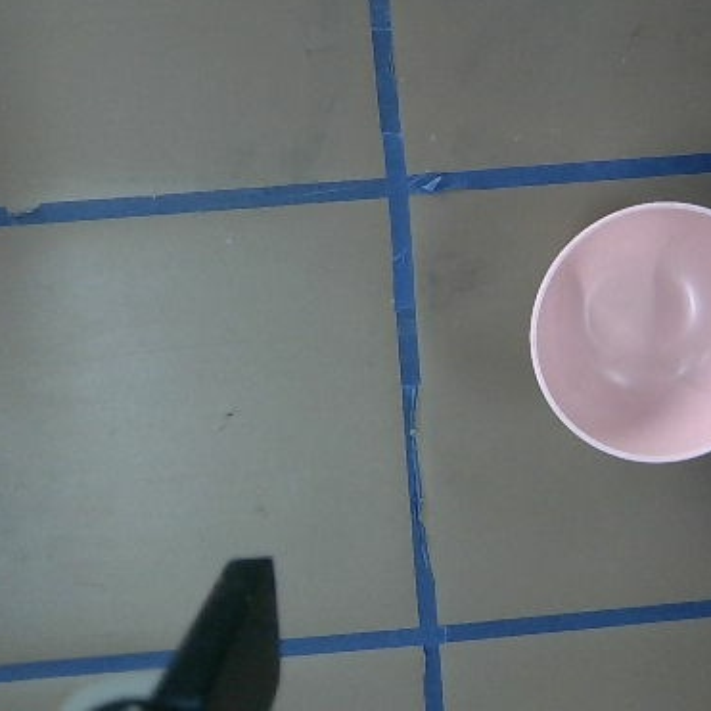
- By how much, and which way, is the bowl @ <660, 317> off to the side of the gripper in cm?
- 7.8 cm to the right
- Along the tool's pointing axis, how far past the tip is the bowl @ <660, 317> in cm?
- 28.6 cm
